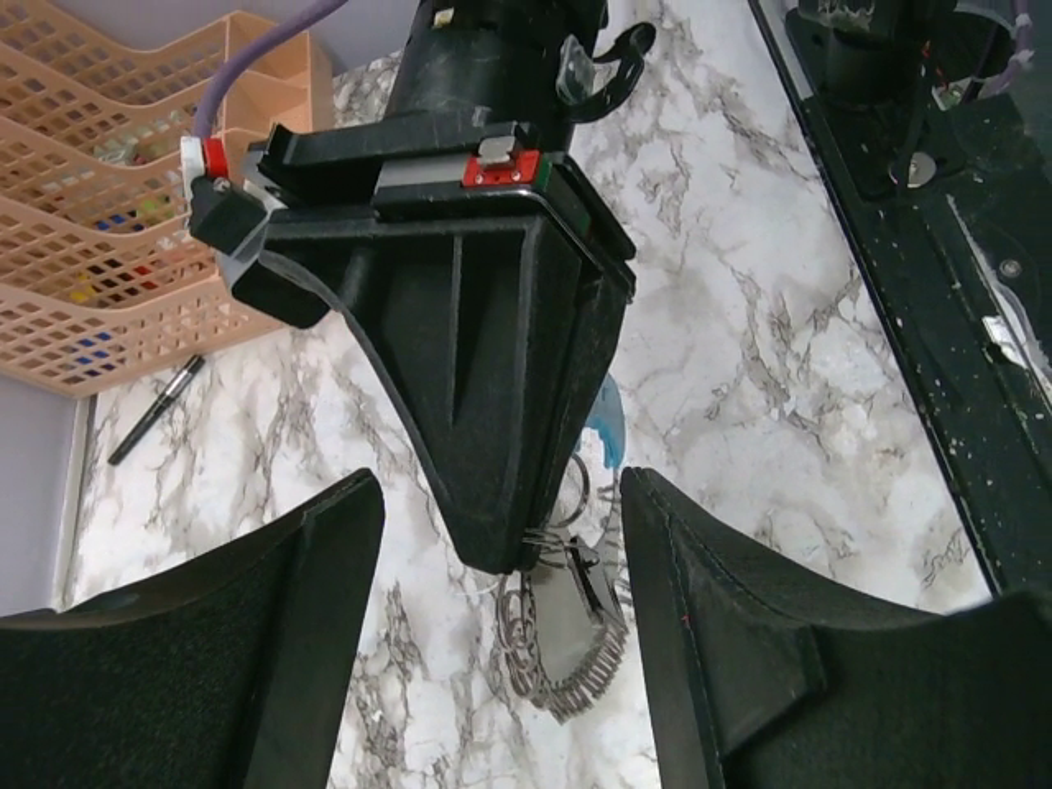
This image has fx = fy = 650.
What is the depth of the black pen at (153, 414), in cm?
60.8
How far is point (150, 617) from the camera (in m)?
0.066
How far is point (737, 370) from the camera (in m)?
0.455
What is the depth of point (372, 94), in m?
0.676
